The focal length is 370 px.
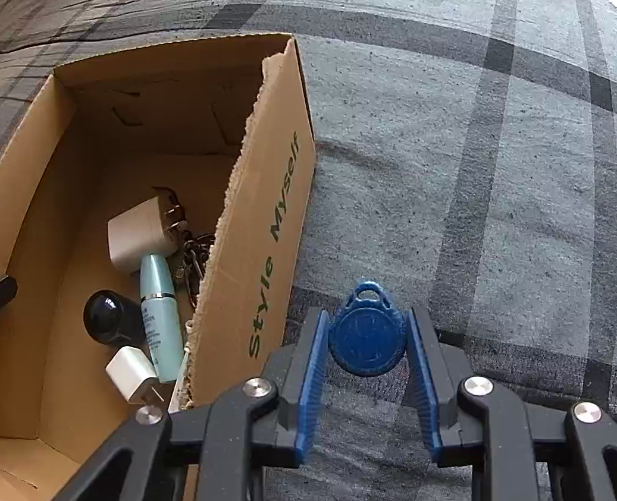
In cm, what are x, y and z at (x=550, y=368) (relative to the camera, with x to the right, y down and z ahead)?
(14.9, 7.9, 18.7)

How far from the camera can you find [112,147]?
0.303 metres

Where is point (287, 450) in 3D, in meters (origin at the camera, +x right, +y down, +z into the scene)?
(-0.006, 0.042, 0.069)

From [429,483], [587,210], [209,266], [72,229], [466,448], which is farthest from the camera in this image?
[72,229]

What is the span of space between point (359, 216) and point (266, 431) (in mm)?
191

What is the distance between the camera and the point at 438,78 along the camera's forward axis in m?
0.284

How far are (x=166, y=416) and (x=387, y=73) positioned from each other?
311 millimetres

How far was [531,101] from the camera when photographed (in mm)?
261

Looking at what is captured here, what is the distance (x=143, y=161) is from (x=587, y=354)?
381 mm

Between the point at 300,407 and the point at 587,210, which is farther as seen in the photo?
the point at 587,210

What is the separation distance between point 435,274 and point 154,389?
0.199 meters

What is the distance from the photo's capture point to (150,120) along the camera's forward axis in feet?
0.863

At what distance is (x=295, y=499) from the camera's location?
0.189 metres

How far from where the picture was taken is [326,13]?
341mm

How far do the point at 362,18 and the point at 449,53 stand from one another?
0.346 ft

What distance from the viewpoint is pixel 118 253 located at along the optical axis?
0.240m

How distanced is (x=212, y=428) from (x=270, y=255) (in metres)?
0.123

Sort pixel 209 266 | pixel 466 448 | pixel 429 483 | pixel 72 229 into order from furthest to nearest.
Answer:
1. pixel 72 229
2. pixel 429 483
3. pixel 209 266
4. pixel 466 448

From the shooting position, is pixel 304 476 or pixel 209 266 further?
pixel 304 476

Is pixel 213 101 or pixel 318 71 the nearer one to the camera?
pixel 213 101

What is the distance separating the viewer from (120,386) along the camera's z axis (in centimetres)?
20.6

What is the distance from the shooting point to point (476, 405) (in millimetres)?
70

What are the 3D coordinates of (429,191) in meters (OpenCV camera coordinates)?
(0.085, -0.042, 0.246)
